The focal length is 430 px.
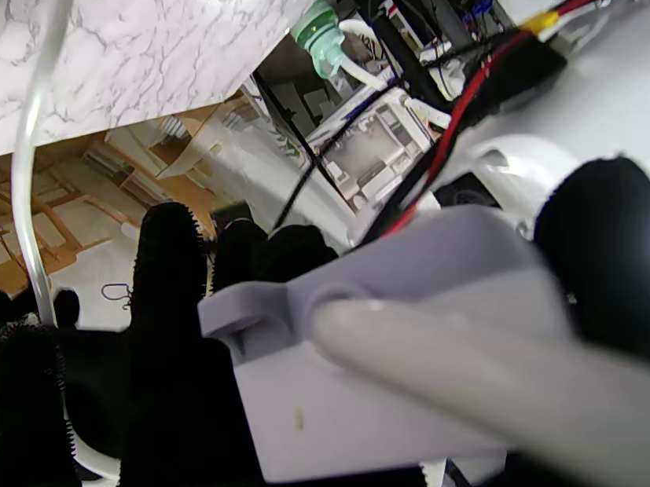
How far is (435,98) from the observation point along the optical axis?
0.890m

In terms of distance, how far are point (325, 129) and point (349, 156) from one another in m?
0.246

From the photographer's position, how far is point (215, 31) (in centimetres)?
59.1

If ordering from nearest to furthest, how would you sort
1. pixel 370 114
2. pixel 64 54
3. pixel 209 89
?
1. pixel 64 54
2. pixel 209 89
3. pixel 370 114

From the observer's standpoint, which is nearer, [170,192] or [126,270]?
[126,270]

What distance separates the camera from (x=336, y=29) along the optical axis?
30.92 inches

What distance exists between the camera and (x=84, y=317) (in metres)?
0.677

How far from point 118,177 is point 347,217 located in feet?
2.263

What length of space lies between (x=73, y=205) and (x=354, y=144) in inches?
86.81

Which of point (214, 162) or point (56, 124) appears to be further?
point (214, 162)

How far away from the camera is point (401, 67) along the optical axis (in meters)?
0.897

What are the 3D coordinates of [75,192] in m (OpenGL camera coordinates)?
(-0.529, 0.109, -0.851)

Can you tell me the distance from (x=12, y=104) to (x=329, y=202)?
1.007 meters

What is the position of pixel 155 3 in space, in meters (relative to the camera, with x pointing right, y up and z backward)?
(-0.184, 0.261, -0.443)

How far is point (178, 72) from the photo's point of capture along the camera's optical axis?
2.036 feet

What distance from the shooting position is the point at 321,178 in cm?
138.9

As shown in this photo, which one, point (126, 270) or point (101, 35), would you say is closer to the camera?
point (101, 35)

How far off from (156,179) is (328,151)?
1.703 metres

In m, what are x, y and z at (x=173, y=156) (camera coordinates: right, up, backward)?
(-0.431, 0.246, -1.172)

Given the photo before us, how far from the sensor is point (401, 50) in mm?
885

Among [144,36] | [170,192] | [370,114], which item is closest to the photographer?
[144,36]

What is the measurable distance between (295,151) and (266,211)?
283mm

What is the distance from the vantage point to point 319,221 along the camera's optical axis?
4.298ft
